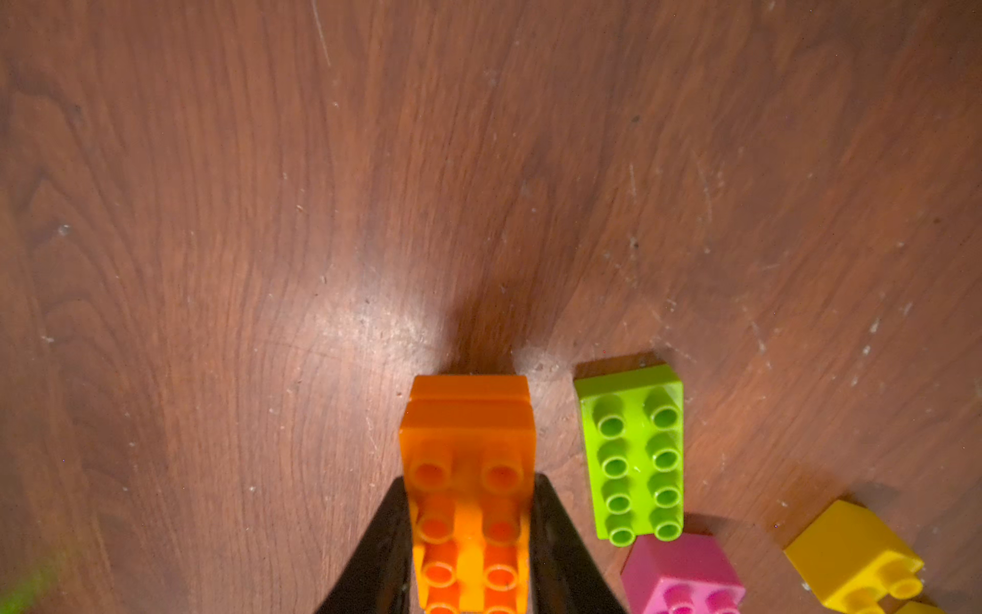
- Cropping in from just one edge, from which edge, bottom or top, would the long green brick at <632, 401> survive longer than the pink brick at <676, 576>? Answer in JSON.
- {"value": "bottom"}
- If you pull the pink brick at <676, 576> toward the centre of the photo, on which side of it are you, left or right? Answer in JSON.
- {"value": "left"}
